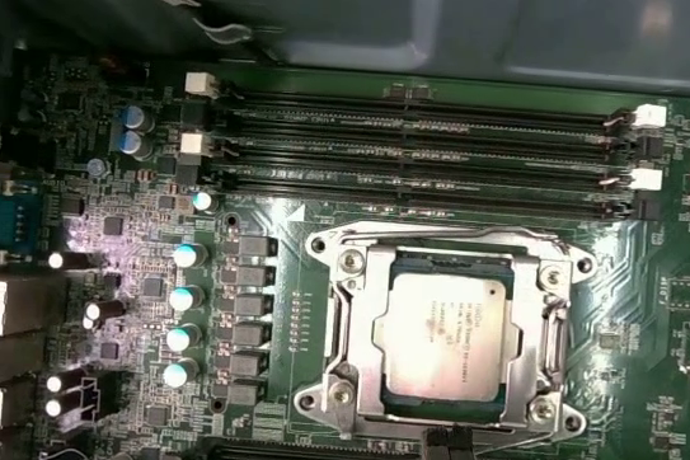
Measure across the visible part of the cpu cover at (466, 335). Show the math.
Actual span ≈ 8.3 cm
Edge pixels: (327, 327), (567, 341)
Span in the image = √((567 − 327)² + (341 − 327)²) = 240 px
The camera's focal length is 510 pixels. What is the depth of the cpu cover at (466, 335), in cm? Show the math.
Depth = focal length × actual span / span in the image = 510 × 8.3 / 240 = 17.6 cm
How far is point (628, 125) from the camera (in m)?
0.166
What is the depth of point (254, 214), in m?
0.180
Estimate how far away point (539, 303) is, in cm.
17.1
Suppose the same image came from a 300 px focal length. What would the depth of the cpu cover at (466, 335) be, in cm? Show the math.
Depth = focal length × actual span / span in the image = 300 × 8.3 / 240 = 10.4 cm
